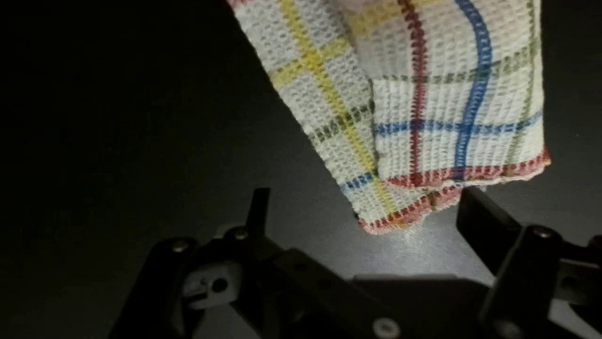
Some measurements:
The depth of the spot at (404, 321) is 0.071 metres.
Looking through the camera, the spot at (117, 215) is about 0.216 metres away.
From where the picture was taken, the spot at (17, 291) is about 0.234 metres away.
